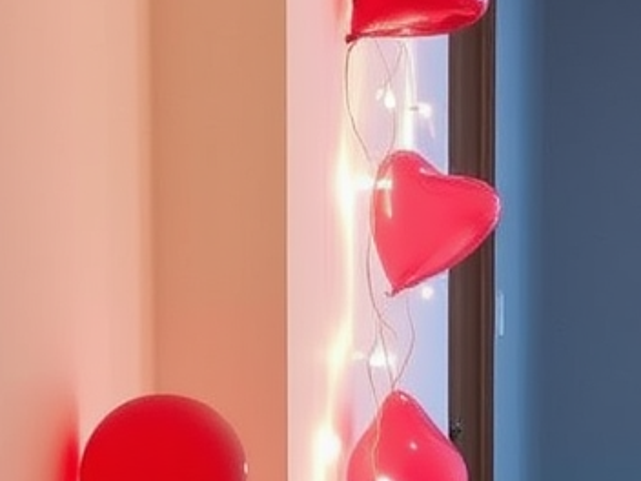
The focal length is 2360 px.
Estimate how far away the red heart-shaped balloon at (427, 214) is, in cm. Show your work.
Edges: (409, 152), (409, 291)
True span ~ 16.4 cm
Apparent span = 291 - 152 = 139 px
Distance from the camera = focal length * true span / apparent span = 2360 * 16.4 / 139 = 278.4 cm
